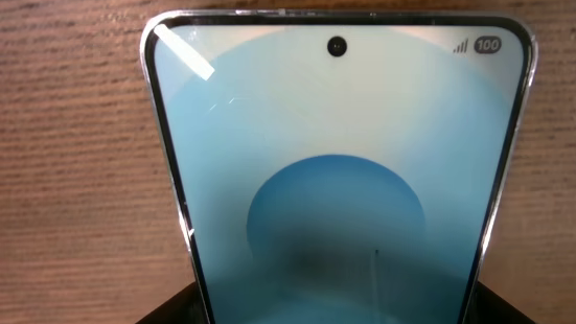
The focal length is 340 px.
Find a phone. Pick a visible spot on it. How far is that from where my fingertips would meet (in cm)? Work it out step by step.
Where the fingertips would meet: at (331, 299), depth ≈ 9.5 cm
Phone: at (338, 114), depth ≈ 6.7 cm
Forward = object depth - fingertip depth = 6.7 - 9.5 = -2.8 cm
Right of the fingertips ≈ 0.2 cm
Down from the fingertips ≈ -4.7 cm
Distance = sqrt(forward^2 + right^2 + down^2) = sqrt((-2.8)^2 + 0.2^2 + (-4.7)^2) = 5.5 cm
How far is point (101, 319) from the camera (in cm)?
11.0
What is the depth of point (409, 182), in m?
0.074
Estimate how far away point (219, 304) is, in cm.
8.7
